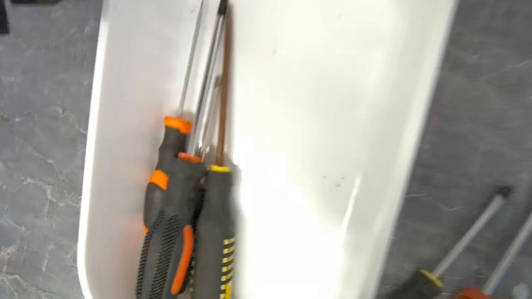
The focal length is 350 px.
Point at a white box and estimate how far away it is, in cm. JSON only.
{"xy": [358, 49], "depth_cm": 20.4}
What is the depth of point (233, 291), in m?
0.244
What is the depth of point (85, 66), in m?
0.300
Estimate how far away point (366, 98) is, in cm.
20.6
